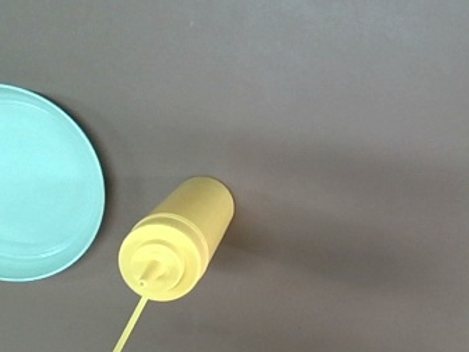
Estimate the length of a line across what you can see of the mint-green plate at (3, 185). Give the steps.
Actual size ≈ 20.0 cm
Edges: (2, 85), (2, 280)
Apparent size = 280 − 85 = 195 px
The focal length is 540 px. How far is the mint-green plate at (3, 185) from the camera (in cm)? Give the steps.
Depth = focal length × actual size ÷ apparent size = 540 × 20.0 ÷ 195 = 55.4 cm
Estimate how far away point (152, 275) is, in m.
0.39
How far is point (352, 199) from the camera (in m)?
0.56
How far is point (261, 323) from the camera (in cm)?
59.1
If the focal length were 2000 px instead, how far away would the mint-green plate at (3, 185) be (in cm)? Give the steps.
Depth = focal length × actual size ÷ apparent size = 2000 × 20.0 ÷ 195 = 205.1 cm
